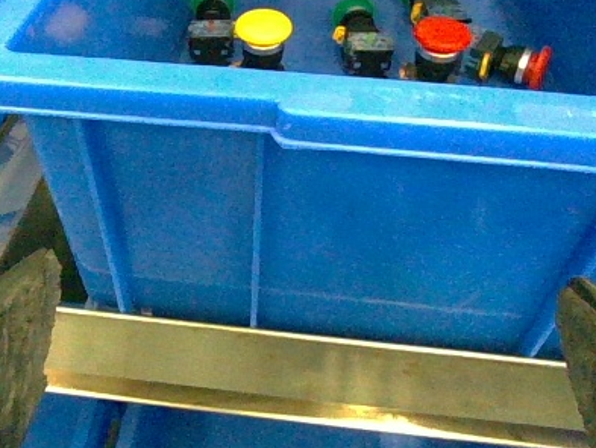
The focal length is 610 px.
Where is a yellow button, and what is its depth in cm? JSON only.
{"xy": [260, 28], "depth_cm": 44.3}
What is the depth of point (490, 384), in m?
0.277
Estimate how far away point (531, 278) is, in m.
0.251
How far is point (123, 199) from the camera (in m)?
0.249
